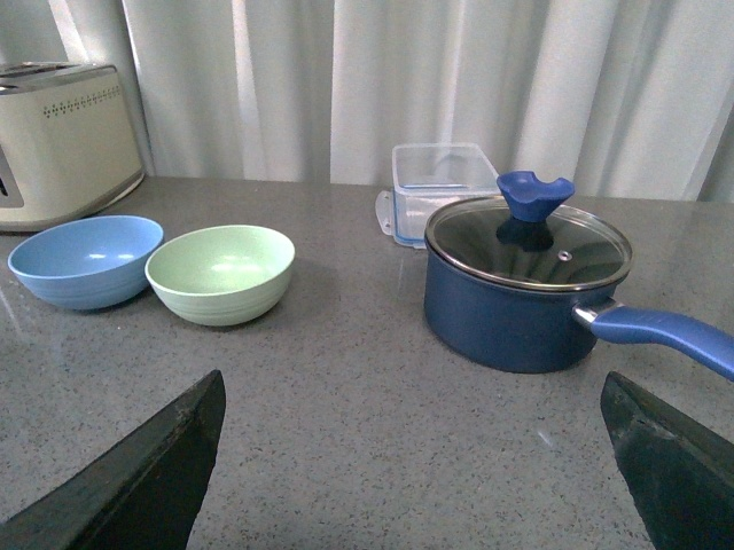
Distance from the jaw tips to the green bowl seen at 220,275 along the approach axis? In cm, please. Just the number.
34.5

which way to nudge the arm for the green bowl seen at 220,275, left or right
left

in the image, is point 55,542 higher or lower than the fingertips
lower

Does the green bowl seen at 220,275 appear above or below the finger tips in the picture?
above

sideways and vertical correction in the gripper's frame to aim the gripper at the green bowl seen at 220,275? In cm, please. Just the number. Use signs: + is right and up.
-16.5, -16.7

